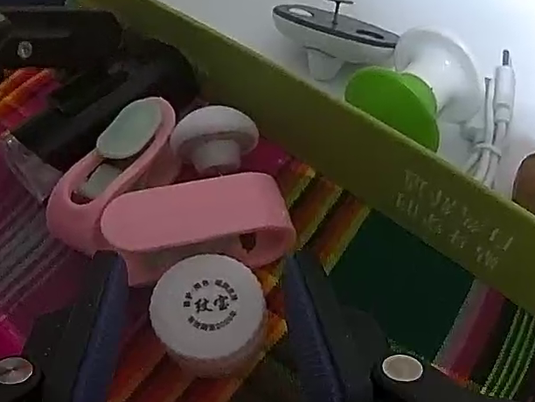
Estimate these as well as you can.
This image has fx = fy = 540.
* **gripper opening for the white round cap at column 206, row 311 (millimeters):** 27
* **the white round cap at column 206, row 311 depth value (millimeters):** 117
